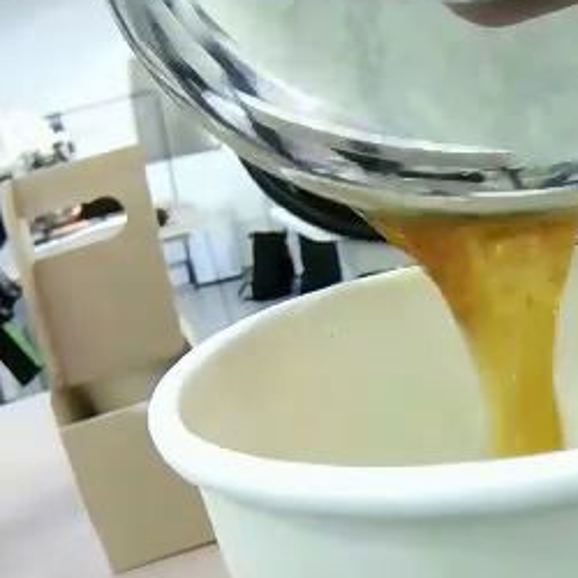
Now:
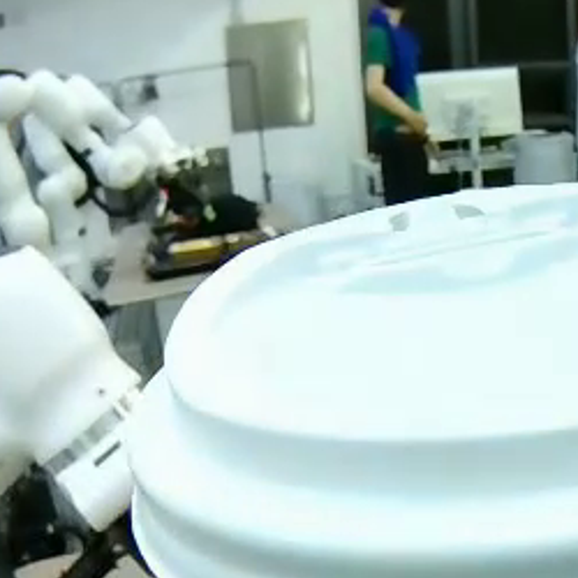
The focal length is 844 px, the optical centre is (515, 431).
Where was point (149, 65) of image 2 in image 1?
[54, 104]
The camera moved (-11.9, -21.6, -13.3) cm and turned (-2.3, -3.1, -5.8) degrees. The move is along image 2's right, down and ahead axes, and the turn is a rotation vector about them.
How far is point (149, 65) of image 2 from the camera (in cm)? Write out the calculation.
Match in image 1: (54, 104)
Lens distortion: too large to triangulate
Depth by eye ≈ 522.4 cm
